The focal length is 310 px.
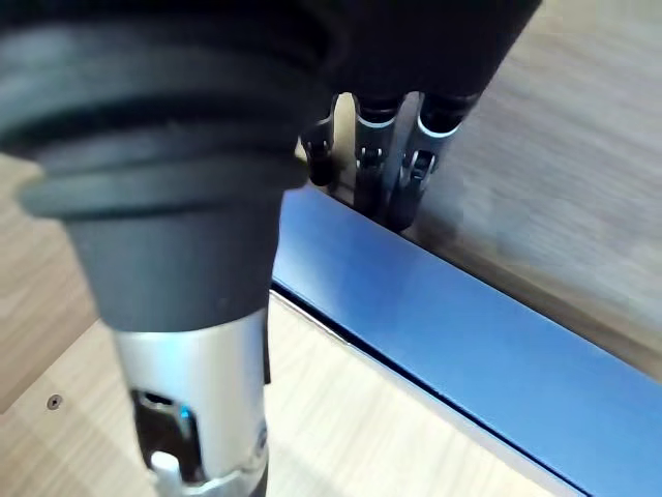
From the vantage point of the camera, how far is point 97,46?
4.0cm

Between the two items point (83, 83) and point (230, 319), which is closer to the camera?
point (83, 83)

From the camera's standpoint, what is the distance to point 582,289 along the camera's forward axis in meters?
0.127

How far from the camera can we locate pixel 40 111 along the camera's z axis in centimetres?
4.1

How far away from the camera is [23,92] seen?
40 millimetres

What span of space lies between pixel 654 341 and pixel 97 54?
0.658 feet

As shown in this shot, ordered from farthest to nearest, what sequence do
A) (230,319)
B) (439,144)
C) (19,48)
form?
(439,144), (230,319), (19,48)

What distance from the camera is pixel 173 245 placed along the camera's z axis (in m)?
0.052

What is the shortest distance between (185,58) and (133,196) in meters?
0.021

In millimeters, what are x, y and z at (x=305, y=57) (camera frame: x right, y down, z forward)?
(-3, -35, 53)

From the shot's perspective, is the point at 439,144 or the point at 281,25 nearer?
the point at 281,25

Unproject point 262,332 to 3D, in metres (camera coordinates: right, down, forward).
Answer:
(-0.013, 0.016, 0.067)

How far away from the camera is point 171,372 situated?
0.057 m

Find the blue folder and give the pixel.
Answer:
(465,331)

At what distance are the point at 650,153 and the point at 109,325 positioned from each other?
5.59 inches

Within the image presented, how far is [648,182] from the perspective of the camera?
0.089 m

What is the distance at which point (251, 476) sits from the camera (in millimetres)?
68

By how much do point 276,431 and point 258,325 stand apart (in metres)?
0.232
